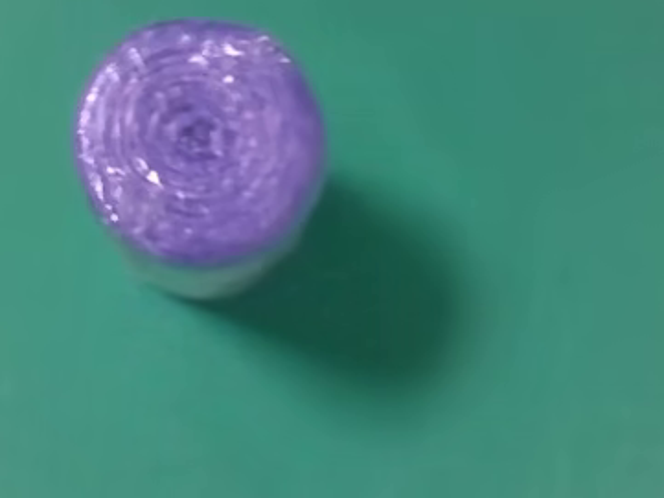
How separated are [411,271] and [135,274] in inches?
3.79

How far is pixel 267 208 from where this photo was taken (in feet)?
0.893

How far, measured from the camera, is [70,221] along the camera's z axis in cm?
38.0

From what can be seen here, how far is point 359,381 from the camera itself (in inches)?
15.06

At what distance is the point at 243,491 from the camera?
1.217 ft

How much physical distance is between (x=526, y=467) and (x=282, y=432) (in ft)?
0.273

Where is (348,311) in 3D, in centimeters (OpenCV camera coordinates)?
(0.6, 2.2, 38.6)

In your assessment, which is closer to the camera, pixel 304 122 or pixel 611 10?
pixel 304 122

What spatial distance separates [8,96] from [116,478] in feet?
0.457

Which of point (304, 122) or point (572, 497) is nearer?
point (304, 122)

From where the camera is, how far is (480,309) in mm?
392

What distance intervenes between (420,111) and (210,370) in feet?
0.393

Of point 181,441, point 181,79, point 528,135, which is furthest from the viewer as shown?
point 528,135

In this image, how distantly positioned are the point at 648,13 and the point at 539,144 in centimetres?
6.6

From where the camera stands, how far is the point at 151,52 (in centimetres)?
27.5

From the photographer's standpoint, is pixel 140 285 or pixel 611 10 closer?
pixel 140 285

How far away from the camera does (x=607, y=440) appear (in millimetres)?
390

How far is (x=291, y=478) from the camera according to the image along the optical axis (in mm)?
374

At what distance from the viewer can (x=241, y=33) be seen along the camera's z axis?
0.279 meters

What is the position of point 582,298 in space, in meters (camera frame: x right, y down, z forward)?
(0.086, 0.017, 0.398)

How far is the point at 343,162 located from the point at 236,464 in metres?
0.112

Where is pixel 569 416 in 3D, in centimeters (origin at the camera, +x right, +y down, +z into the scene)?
(8.0, 5.7, 39.0)

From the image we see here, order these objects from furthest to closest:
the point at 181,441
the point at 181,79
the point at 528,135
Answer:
the point at 528,135 → the point at 181,441 → the point at 181,79
